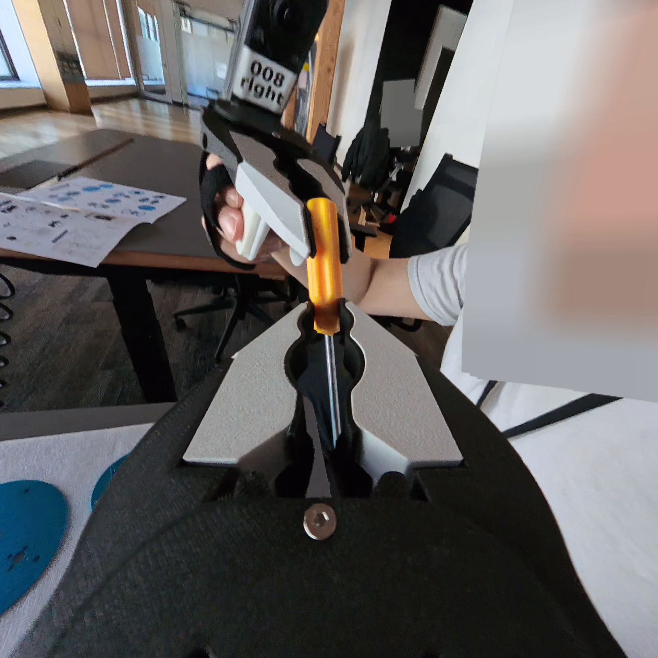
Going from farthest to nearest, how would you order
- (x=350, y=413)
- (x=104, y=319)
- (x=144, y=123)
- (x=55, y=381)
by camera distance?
(x=144, y=123) > (x=104, y=319) > (x=55, y=381) > (x=350, y=413)

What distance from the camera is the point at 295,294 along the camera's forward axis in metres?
1.216

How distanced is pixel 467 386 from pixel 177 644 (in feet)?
1.217

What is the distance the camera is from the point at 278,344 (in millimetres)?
102

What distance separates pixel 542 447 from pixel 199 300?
176.1 cm

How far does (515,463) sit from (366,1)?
732.4 centimetres

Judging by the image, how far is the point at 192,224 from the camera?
2.226ft

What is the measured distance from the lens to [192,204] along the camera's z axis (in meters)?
0.776

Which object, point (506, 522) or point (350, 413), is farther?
point (350, 413)

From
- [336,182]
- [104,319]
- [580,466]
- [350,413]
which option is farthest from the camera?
[104,319]

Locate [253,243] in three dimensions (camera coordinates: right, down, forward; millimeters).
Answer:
(-49, -55, 177)

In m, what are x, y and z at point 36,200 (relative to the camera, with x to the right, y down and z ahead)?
(-0.632, -0.277, 0.596)

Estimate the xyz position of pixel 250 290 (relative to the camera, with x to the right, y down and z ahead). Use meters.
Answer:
(-0.332, -0.162, 1.171)

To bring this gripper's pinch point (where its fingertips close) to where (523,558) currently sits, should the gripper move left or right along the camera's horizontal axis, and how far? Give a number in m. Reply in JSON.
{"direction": "right", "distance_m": 0.035}

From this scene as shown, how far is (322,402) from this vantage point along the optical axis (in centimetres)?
50.8

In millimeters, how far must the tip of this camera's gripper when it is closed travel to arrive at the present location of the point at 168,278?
600

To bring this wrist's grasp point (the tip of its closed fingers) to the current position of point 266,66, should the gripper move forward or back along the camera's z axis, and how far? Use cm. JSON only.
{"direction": "forward", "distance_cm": 3.6}

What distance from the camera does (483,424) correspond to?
0.236ft

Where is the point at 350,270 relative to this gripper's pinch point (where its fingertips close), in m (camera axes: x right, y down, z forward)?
(0.033, -0.072, 0.260)

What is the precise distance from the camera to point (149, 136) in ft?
4.322

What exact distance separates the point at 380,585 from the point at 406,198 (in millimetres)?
4113

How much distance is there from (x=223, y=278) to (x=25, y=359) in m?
0.916

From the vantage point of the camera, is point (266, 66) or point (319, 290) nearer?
point (319, 290)

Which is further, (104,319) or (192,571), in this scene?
(104,319)

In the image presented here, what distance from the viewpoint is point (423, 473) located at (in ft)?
0.202

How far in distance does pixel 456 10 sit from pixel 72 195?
643.2 centimetres

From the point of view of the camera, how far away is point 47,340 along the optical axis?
1.244 m
